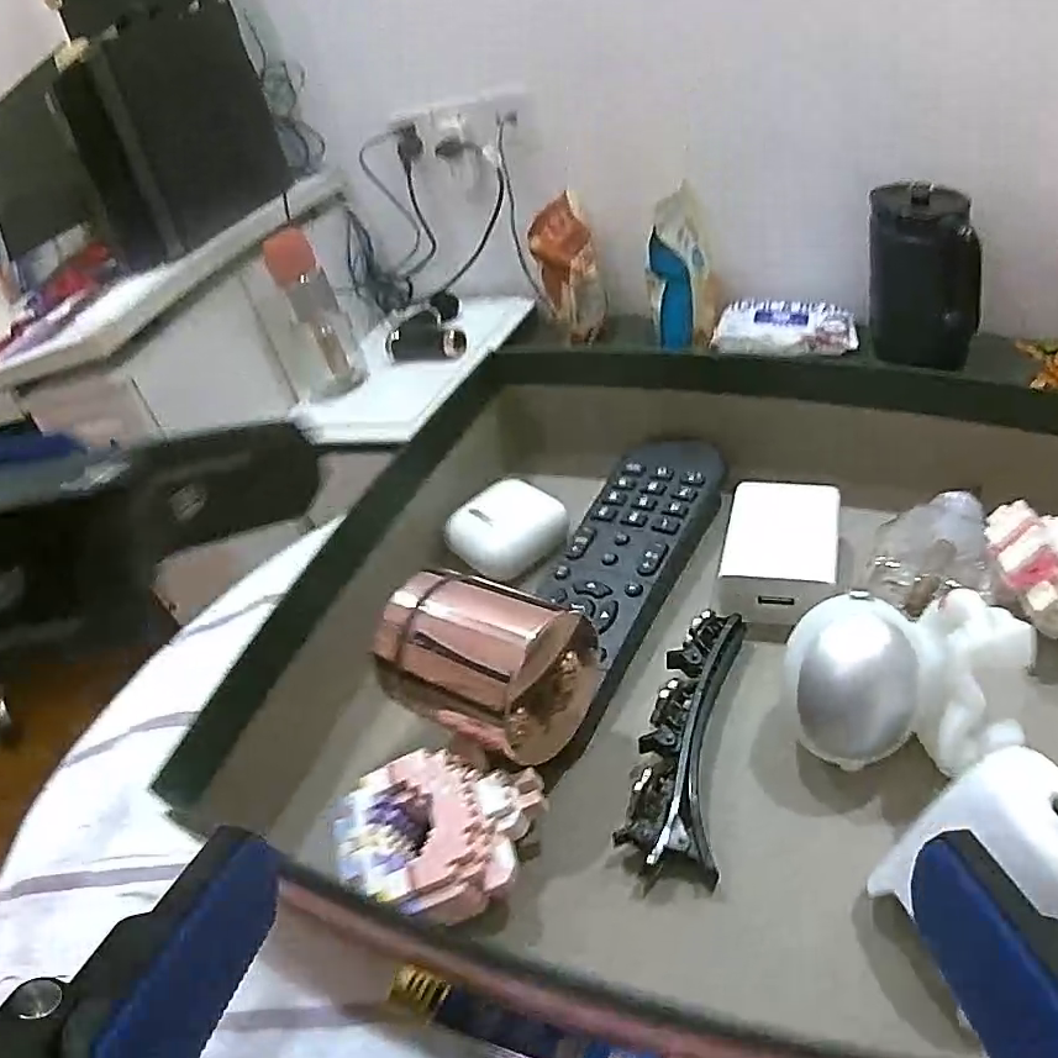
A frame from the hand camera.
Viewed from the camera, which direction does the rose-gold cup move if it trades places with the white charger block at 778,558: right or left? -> right
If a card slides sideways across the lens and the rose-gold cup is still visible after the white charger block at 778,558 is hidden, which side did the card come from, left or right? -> right
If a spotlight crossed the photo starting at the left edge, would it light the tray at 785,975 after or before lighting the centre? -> after
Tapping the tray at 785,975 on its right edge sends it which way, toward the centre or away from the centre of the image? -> toward the centre
